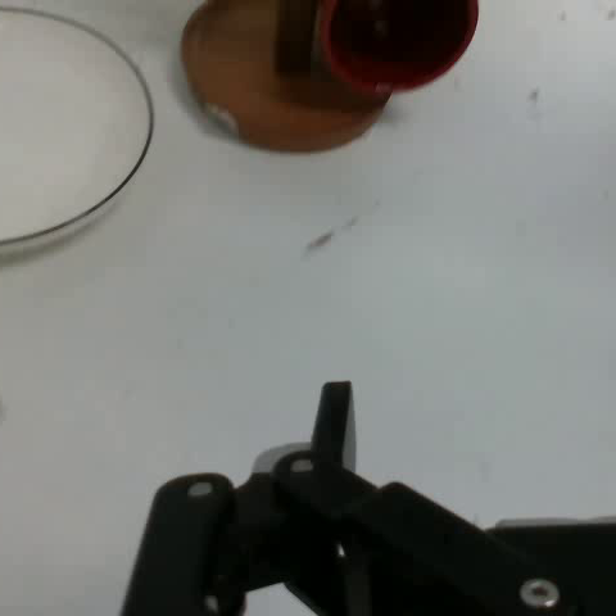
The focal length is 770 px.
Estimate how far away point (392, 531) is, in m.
0.11
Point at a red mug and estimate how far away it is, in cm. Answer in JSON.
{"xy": [385, 48], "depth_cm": 50.0}
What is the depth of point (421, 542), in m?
0.11
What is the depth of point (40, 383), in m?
0.39
